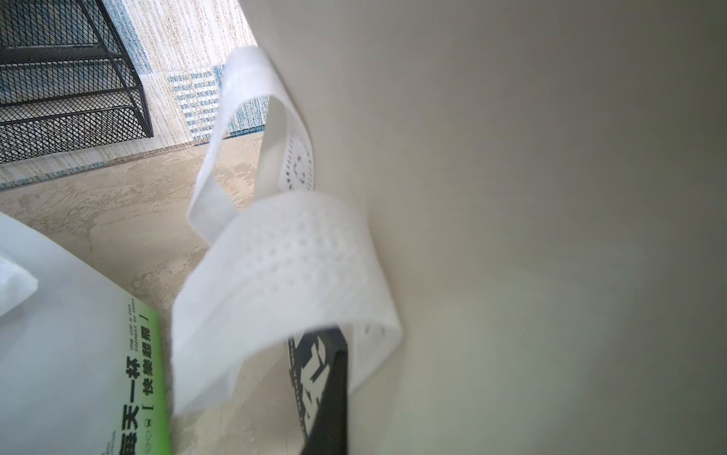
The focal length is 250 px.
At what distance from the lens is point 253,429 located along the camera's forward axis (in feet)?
0.70

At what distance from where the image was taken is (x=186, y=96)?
0.43m

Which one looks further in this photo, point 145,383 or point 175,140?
point 175,140

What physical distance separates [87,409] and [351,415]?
0.554ft

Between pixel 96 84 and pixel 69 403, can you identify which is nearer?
pixel 69 403

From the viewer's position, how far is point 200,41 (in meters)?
0.39

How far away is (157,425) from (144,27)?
0.45 metres

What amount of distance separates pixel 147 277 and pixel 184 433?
0.16m

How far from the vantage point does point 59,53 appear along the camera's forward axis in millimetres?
324

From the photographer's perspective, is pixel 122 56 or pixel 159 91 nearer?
pixel 122 56

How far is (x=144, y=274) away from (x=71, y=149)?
0.23 metres

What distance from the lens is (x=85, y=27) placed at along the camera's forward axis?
319mm

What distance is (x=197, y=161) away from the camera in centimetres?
42.8

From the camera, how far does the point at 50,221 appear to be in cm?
33.3

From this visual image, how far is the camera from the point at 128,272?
0.29 metres

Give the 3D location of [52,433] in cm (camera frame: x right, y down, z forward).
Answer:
(-14.0, 9.4, 11.9)

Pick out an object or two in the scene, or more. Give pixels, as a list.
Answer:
- white wall (511,237)

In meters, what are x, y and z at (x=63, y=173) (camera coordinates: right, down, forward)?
(-0.443, -0.068, 0.390)
